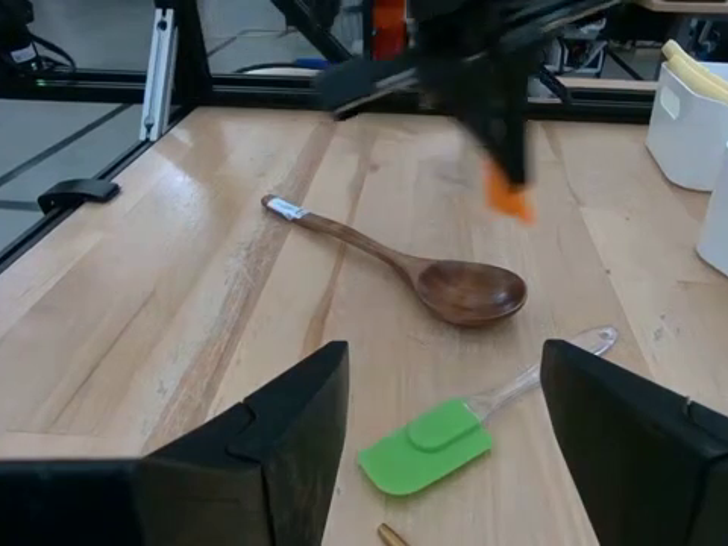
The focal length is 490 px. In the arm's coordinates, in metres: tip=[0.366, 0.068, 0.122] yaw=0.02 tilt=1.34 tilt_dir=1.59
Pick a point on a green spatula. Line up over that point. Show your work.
Green spatula: pixel (426, 446)
Going straight down, the gripper lands: below the picture
Error right in the picture: about 0.002 m
Error up in the picture: about 0.062 m
Picture right, in the arm's axes = (cos(yaw), sin(yaw)) = (cos(0.02), sin(0.02)) = (1.000, 0.020)
Picture up, in the arm's axes = (-sin(yaw), cos(yaw)) = (-0.020, 1.000)
Move = error right * picture right + error up * picture up = 0.002 * (1.000, 0.020) + 0.062 * (-0.020, 1.000) = (0.001, 0.062) m
New position = tip + move = (0.366, 0.068) + (0.001, 0.062) = (0.367, 0.130) m
Length of the move = sqrt(0.001^2 + 0.062^2) = 0.062 m
Already lined up (within 0.02 m)? 0.062 >= 0.02, so no
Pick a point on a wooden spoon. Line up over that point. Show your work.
Wooden spoon: pixel (425, 273)
Going straight down, the gripper lands: below the picture
Error right in the picture: about 0.007 m
Error up in the picture: about 0.180 m
Picture right, in the arm's axes = (cos(yaw), sin(yaw)) = (cos(0.02), sin(0.02)) = (1.000, 0.020)
Picture up, in the arm's axes = (-sin(yaw), cos(yaw)) = (-0.020, 1.000)
Move = error right * picture right + error up * picture up = 0.007 * (1.000, 0.020) + 0.180 * (-0.020, 1.000) = (0.003, 0.180) m
New position = tip + move = (0.366, 0.068) + (0.003, 0.180) = (0.369, 0.248) m
Length of the move = sqrt(0.003^2 + 0.180^2) = 0.180 m
Already lined up (within 0.02 m)? 0.180 >= 0.02, so no
